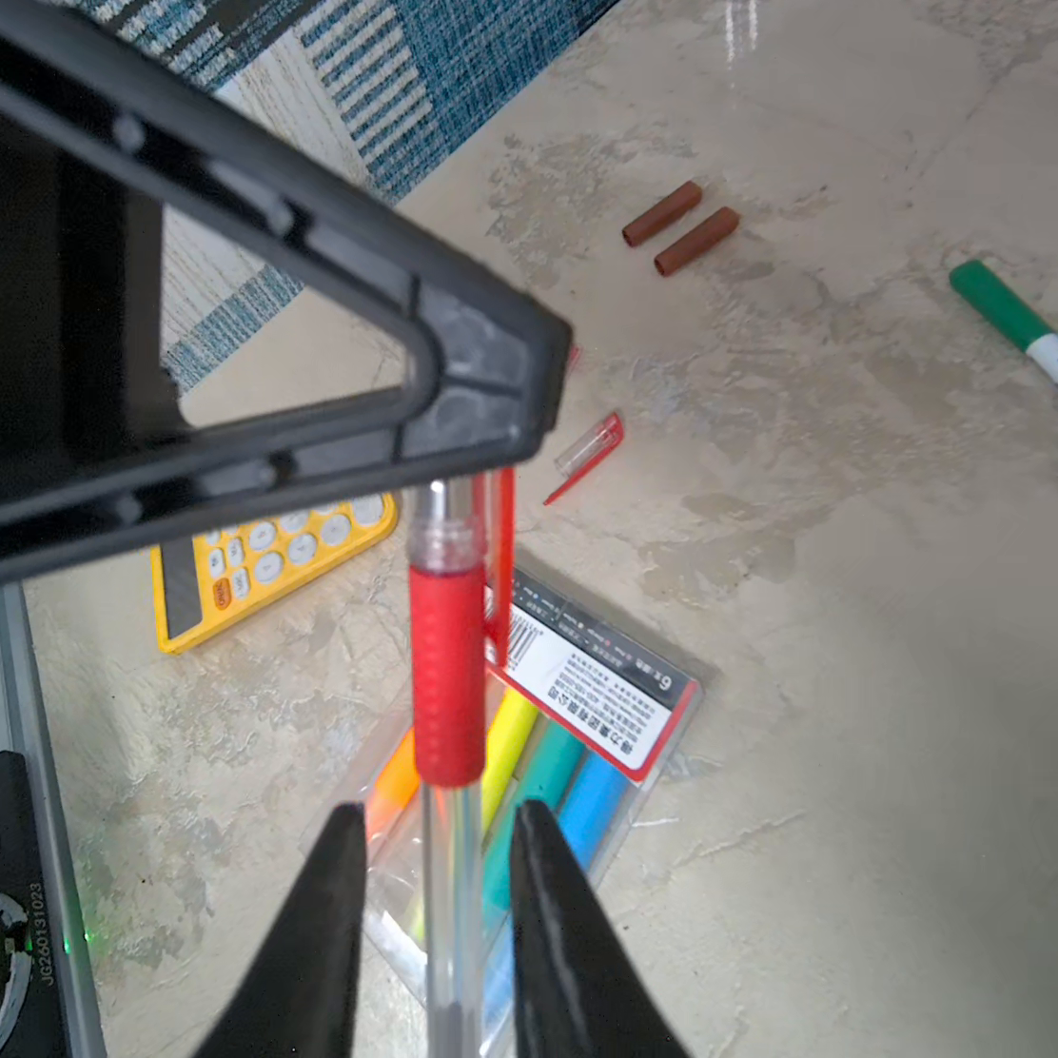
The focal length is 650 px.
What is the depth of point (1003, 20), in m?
0.32
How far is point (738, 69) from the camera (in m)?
0.38
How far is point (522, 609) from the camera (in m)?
0.26
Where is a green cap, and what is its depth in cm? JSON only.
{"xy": [985, 290], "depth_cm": 25.5}
